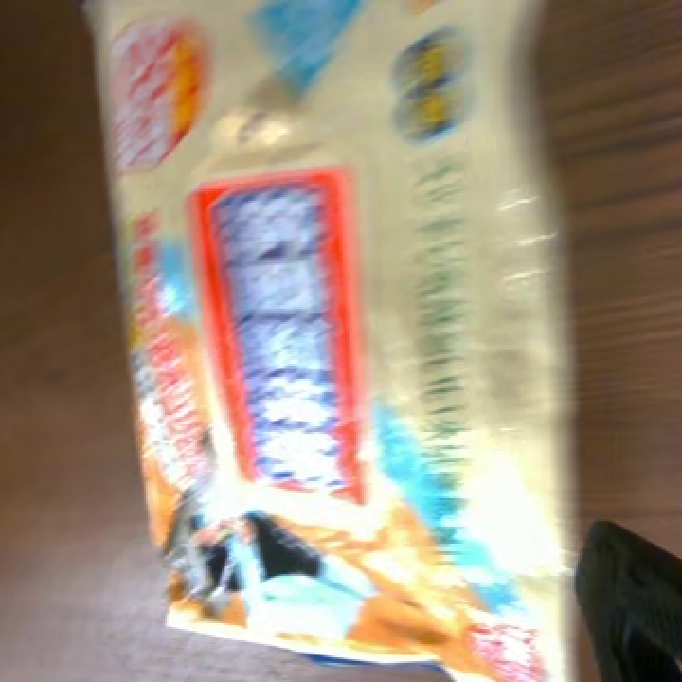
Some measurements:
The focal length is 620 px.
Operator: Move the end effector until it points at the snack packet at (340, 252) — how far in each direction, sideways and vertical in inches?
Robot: I'd say 0.7 inches to the right and 0.7 inches up.
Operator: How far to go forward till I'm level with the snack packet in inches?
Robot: 3.9 inches along the approach axis.
